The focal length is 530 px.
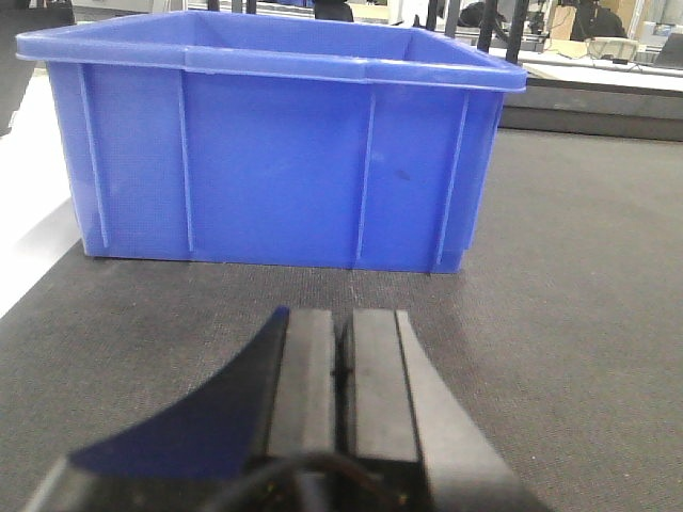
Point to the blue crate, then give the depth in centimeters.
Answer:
(278, 148), 39.0 centimeters

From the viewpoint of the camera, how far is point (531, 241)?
1.742 ft

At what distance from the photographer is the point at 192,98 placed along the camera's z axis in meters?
0.369

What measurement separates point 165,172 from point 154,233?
0.054 meters

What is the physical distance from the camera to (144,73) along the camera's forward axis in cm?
35.9

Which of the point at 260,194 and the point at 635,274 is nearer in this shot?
the point at 260,194

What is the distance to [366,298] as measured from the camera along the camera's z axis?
15.89 inches

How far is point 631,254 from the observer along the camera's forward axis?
52.4 centimetres

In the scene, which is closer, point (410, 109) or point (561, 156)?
point (410, 109)

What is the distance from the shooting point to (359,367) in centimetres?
9.7

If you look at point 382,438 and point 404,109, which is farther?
point 404,109

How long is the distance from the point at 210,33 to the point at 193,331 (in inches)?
20.75

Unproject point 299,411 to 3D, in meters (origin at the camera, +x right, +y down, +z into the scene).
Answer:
(-0.004, 0.026, 0.077)

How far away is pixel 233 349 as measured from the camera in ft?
1.095

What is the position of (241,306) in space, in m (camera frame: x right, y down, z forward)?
(-0.063, 0.053, 0.380)

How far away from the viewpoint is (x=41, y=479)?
235mm

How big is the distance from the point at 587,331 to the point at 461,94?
0.194 m

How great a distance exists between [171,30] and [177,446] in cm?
63.7
